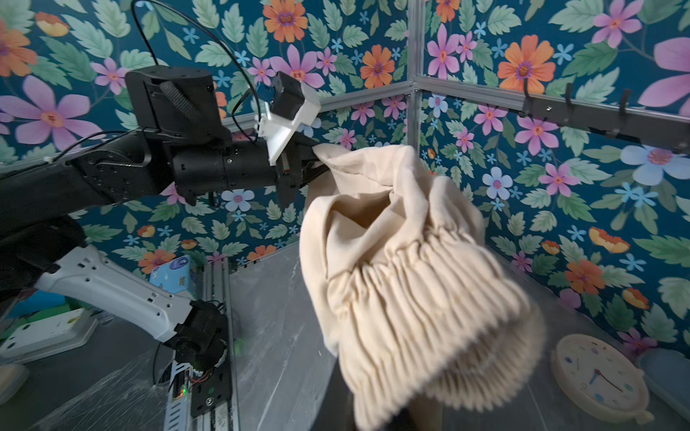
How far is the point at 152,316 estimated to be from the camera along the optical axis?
1.354ft

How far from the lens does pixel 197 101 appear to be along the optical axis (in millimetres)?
237

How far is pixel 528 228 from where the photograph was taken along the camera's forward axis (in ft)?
2.043

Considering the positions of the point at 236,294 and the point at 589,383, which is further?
the point at 236,294

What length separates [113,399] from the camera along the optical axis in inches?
19.34

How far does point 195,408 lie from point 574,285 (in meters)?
0.843

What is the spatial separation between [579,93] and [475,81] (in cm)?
23.5

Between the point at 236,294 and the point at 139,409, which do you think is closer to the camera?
the point at 139,409

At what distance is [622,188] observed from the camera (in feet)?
1.429

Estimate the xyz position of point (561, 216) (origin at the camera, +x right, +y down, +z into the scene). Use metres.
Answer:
(0.451, 0.017, 0.544)

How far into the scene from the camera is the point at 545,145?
20.76 inches

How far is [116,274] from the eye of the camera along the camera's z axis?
39.4 cm

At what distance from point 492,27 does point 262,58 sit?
21.44 inches

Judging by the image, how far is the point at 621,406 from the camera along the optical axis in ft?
1.278

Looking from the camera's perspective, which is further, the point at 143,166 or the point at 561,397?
the point at 561,397

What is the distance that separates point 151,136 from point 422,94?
2.495ft

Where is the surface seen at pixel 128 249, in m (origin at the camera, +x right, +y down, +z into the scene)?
(-0.635, 0.104, 0.652)
